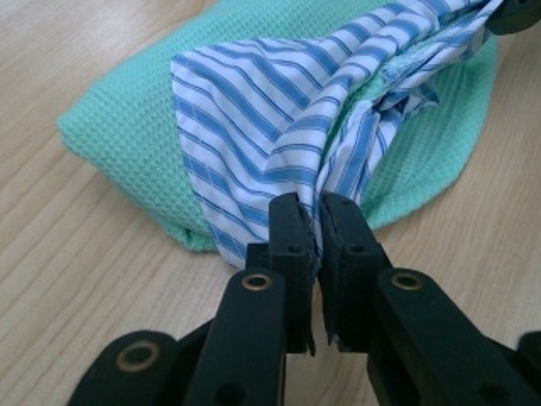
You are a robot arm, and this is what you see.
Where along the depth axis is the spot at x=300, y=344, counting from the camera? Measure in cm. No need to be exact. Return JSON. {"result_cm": 8}
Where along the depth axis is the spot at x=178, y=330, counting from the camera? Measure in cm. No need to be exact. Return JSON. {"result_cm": 12}
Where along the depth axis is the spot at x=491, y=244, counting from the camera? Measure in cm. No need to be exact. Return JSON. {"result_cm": 13}
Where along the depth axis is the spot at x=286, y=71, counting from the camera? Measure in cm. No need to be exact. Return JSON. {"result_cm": 12}
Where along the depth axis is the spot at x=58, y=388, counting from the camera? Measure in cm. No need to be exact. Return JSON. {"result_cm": 11}
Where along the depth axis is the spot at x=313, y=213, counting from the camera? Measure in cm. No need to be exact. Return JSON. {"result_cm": 10}
